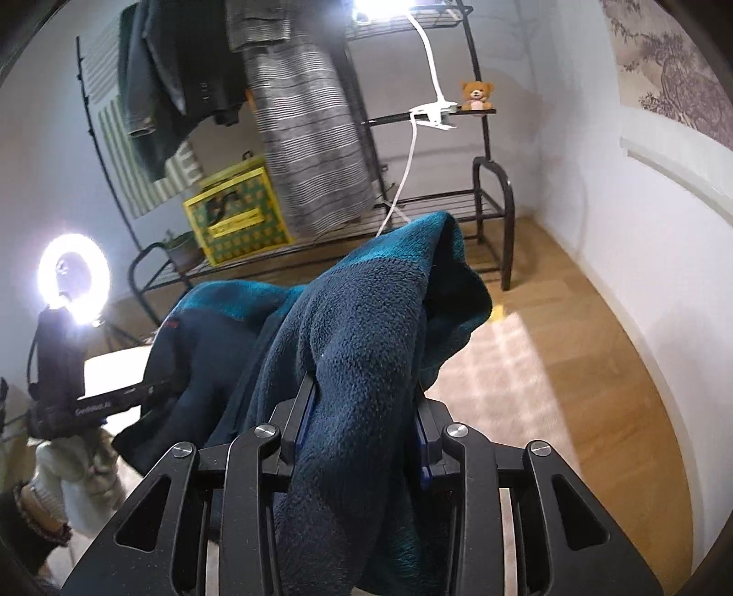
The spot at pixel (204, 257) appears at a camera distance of 103 cm.
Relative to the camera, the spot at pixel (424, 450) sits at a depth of 7 cm.
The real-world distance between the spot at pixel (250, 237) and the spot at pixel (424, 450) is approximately 89 cm.
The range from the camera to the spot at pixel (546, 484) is 5 cm.
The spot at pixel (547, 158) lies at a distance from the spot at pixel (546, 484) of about 132 cm.
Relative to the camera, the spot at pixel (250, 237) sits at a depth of 83 cm.
